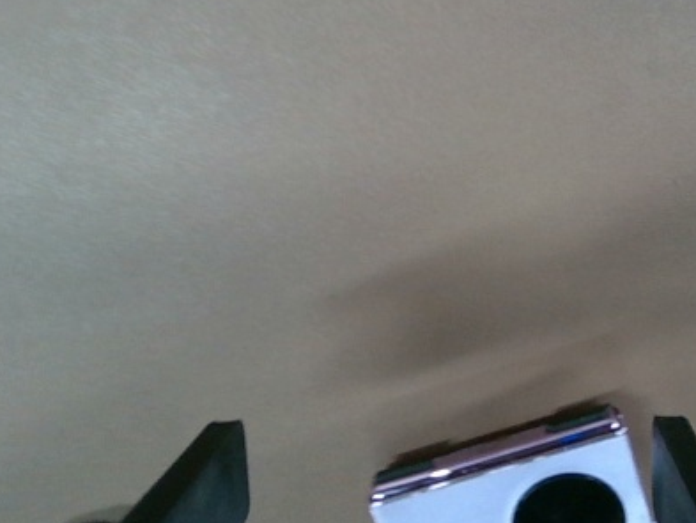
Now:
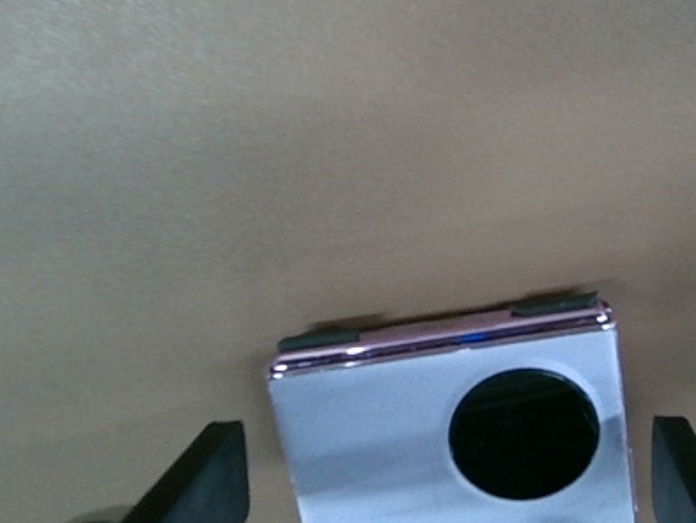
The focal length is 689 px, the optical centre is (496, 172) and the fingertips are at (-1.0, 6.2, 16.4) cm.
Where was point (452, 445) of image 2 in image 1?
out of view
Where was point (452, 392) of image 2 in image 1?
[510, 498]
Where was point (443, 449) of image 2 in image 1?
out of view
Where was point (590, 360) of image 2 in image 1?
[610, 460]
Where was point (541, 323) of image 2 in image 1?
[569, 436]
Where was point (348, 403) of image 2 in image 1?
[433, 517]
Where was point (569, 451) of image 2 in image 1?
out of view
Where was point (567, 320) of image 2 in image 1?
[589, 430]
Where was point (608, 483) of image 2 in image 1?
out of view
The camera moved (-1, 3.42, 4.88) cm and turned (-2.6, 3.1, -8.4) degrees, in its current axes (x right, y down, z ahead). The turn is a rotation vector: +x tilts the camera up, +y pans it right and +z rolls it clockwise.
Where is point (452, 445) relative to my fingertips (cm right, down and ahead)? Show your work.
In image 1: out of view, so can't triangulate
Estimated depth ≈ 14.8 cm
Right of the camera = (x − centre x) × depth ÷ focal length = (452 − 496) × 14.8 ÷ 689 = -0.9 cm
Down from the camera = (y − centre y) × depth ÷ focal length = (445 − 172) × 14.8 ÷ 689 = 5.9 cm
From the fingertips = (right, down, depth) − fingertips = (-0.9, 5.9, 14.8) − (-1.0, 6.2, 16.4) = (0.1, -0.3, -1.6) cm
Between the fingers? yes
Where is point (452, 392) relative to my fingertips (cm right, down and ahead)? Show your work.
In image 1: (510, 498)
Lens distortion: small
With the camera's turn undone = (510, 498) rotated by (2.6, -3.1, 8.4) degrees = (428, 457)
Disparity in y = 457 − 392 = 65 px
Pixels from centre = 457 − 172 = 285 px
Depth = (focal length × move down − pixels from centre × move ahead) ÷ disparity = (689 × 3.42 − 285 × 4.88) ÷ 65 = (2356.38 − 1390.8) ÷ 65 = 965.58 ÷ 65 = 14.9 cm
Right of the camera = (x − centre x) × depth ÷ focal length = (452 − 496) × 14.9 ÷ 689 = -1.0 cm
Down from the camera = (y − centre y) × depth ÷ focal length = (392 − 172) × 14.9 ÷ 689 = 4.8 cm
From the fingertips = (right, down, depth) − fingertips = (-1.0, 4.8, 14.9) − (-1.0, 6.2, 16.4) = (0.0, -1.4, -1.5) cm
Between the fingers? maybe
